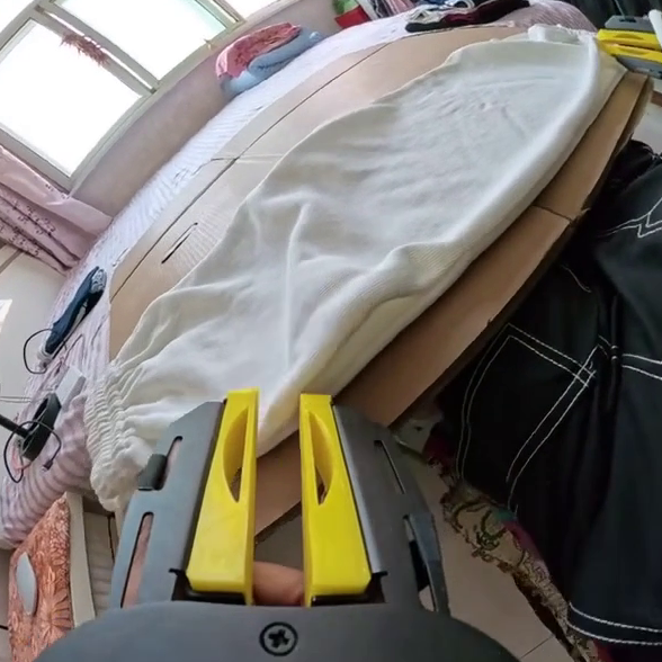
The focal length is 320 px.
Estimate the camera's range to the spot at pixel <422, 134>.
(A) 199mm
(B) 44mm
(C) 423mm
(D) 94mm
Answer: (C) 423mm
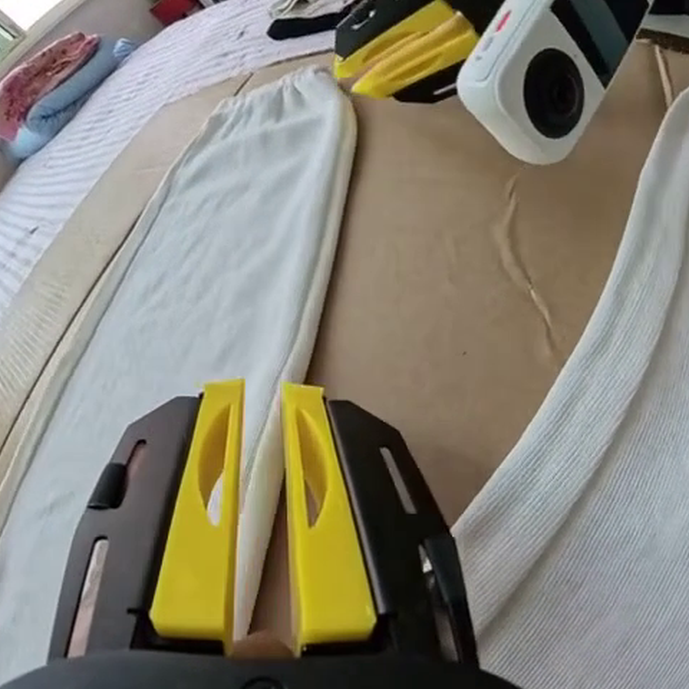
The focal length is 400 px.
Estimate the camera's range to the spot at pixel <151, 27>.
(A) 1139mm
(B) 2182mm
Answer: (B) 2182mm
